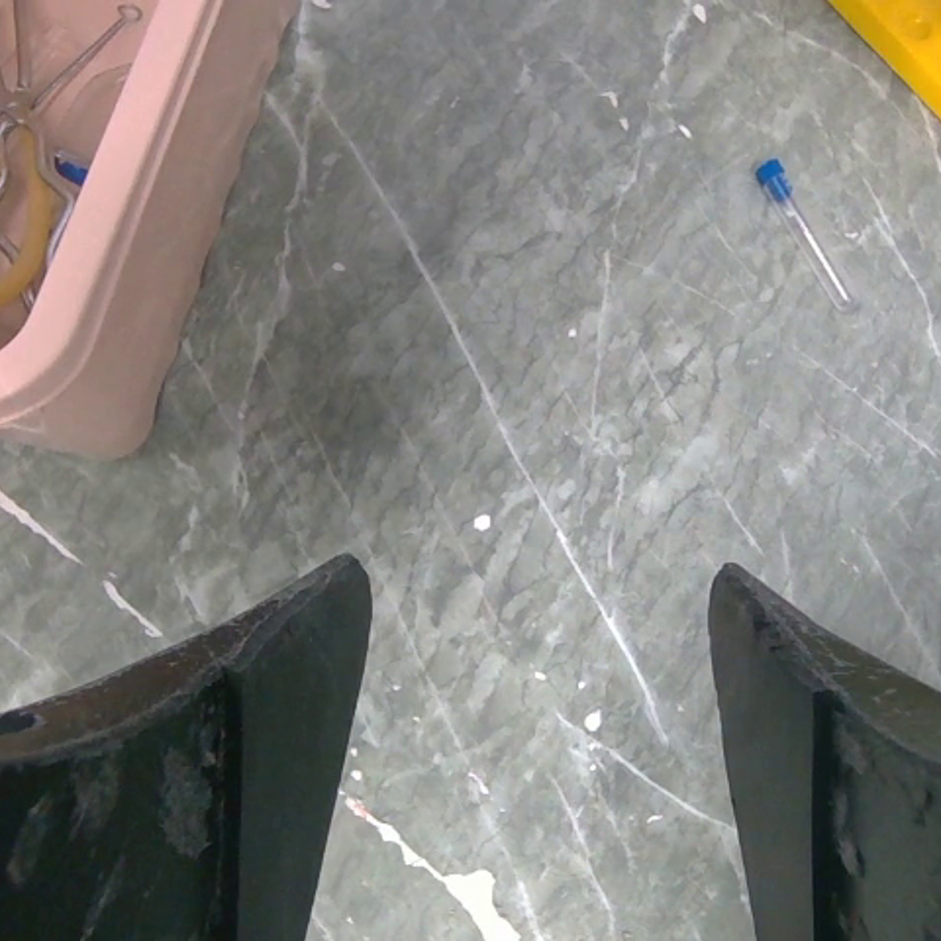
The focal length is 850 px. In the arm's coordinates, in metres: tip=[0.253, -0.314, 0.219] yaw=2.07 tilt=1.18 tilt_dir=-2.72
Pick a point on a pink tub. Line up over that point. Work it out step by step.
Pink tub: at (165, 236)
Spot straight below the gripper: (459, 657)
Gap right in the image ≈ -0.109 m
Gap up in the image ≈ 0.128 m
Image right, in the arm's axes = (cos(yaw), sin(yaw)) = (cos(2.07), sin(2.07)) = (-0.479, 0.878)
Image up, in the arm's axes = (-sin(yaw), cos(yaw)) = (-0.878, -0.479)
Move = gap right · image right + gap up · image up = -0.109 · (-0.479, 0.878) + 0.128 · (-0.878, -0.479) = (-0.060, -0.157) m
Goal = tip + move = (0.253, -0.314) + (-0.060, -0.157) = (0.193, -0.471) m
Distance to move = √((-0.060)² + (-0.157)²) = 0.168 m
Lined up before moving (within 0.02 m)? 0.168 ≥ 0.02, so no
